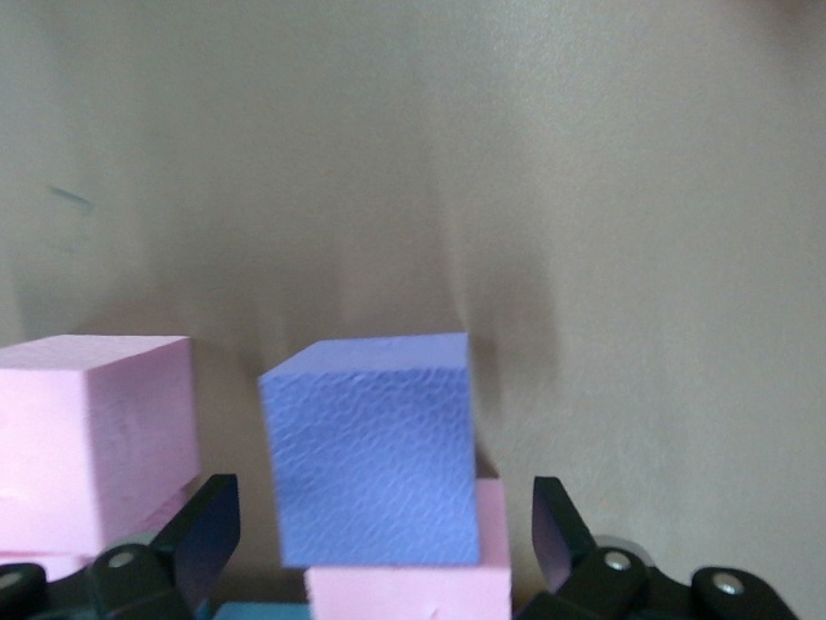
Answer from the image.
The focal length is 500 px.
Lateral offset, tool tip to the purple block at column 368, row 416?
It's 0.3 centimeters left.

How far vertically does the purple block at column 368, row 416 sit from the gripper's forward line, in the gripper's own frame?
Roughly 3.6 centimeters up.

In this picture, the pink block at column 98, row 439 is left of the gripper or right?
Easy: left.

